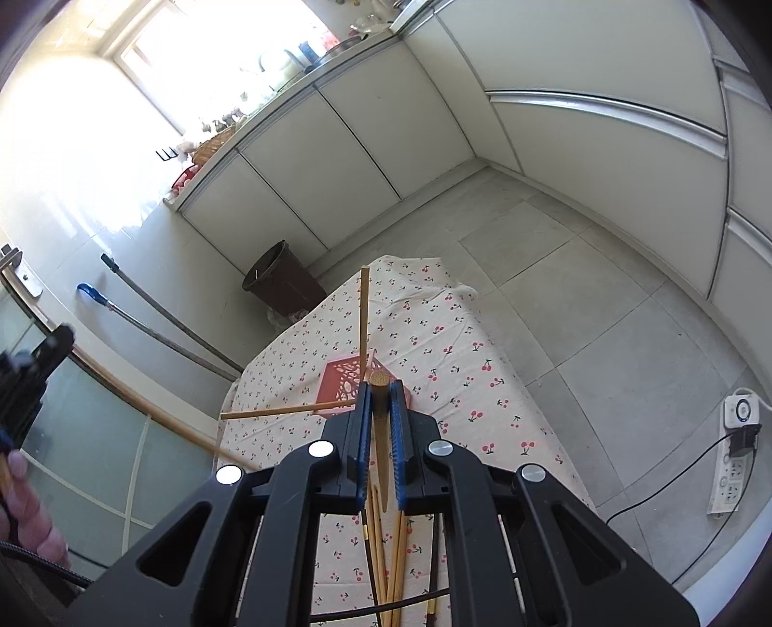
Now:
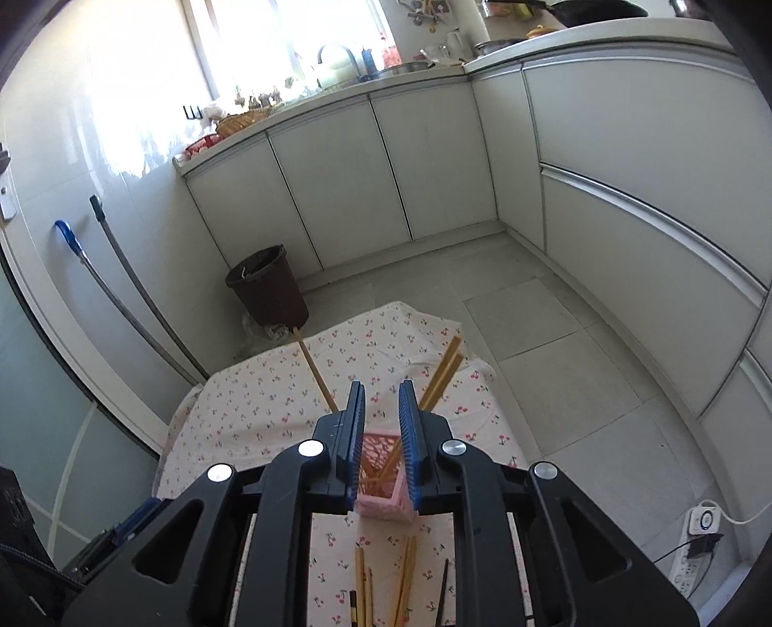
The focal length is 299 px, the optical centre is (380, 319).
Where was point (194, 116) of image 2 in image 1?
[169, 156]
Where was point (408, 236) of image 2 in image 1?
[396, 197]
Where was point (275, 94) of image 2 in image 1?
[236, 111]
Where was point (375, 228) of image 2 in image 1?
[363, 199]
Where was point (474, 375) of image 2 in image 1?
[448, 297]
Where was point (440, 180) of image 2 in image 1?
[408, 137]
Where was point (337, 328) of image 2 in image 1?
[335, 293]
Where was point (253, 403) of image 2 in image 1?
[278, 375]
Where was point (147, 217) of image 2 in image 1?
[156, 255]
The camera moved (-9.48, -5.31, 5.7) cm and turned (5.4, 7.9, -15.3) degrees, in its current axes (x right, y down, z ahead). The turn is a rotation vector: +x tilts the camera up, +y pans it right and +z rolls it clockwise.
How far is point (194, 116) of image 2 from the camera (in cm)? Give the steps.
In image 1: (169, 156)
Lens distortion: too large to triangulate
Depth by eye ≈ 100.3 cm
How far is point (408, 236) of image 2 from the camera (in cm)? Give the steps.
In image 1: (396, 197)
Lens distortion: too large to triangulate
Depth by eye ≈ 121.4 cm
